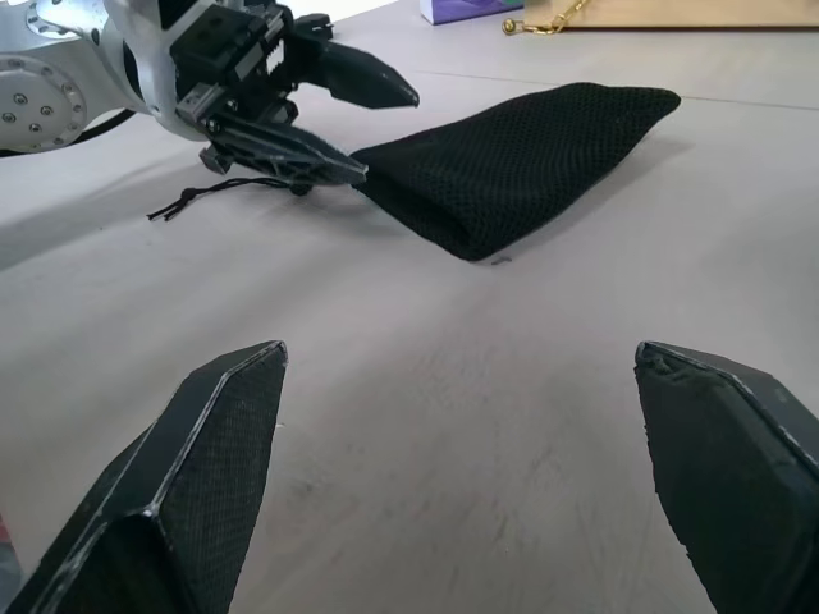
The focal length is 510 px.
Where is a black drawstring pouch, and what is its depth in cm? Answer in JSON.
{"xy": [476, 182], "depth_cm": 22.8}
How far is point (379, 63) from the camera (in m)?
0.238
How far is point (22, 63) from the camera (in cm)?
23.8
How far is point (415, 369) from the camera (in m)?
0.161
